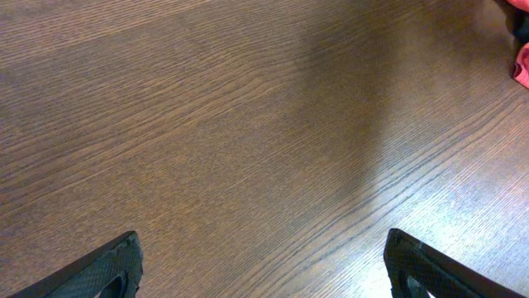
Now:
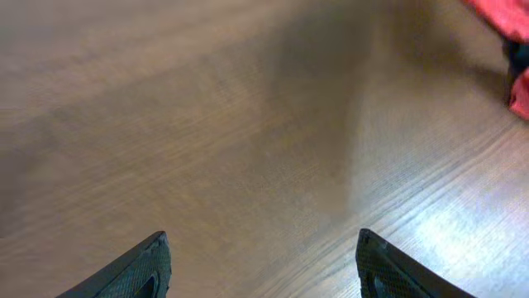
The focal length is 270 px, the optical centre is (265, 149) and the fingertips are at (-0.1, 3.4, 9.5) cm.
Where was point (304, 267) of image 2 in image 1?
[294, 250]
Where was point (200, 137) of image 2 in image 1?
[175, 106]
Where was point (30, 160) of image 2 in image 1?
out of view
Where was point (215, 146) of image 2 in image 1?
[193, 116]
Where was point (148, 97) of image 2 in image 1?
[113, 58]
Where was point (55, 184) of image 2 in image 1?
out of view
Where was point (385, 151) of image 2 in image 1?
[382, 125]
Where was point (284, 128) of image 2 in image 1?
[273, 97]
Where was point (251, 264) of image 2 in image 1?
[235, 247]
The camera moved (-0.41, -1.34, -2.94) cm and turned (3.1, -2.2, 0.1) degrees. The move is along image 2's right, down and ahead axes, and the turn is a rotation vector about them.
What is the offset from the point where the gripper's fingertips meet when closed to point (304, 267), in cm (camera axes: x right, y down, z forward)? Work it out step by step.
In image 1: (294, 250)
Lens distortion: small
With the camera's turn undone = (294, 250) rotated by (-3.1, 2.2, -0.1) degrees = (305, 268)
Disparity in x = 305 − 304 = 1 px, too small to triangulate
Estimated depth ≈ 26.0 cm
Right of the camera = (x − centre x) × depth / focal length = (304 − 265) × 26.0 / 270 = 3.8 cm
Down from the camera = (y − centre y) × depth / focal length = (267 − 149) × 26.0 / 270 = 11.4 cm
From the fingertips = (right, down, depth) − fingertips = (3.8, 11.4, 26.0) − (-0.1, 3.4, 9.5) = (3.9, 8.0, 16.5) cm
Between the fingers? no
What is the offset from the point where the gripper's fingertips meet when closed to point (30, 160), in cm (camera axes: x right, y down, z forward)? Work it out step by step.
In image 1: out of view, so can't triangulate
Estimated depth ≈ 22.7 cm
Right of the camera ≈ -20.1 cm
Down from the camera ≈ 0.9 cm
From the fingertips = (right, down, depth) − fingertips = (-20.1, 0.9, 22.7) − (-0.1, 3.4, 9.5) = (-20.0, -2.5, 13.2) cm
Between the fingers? no
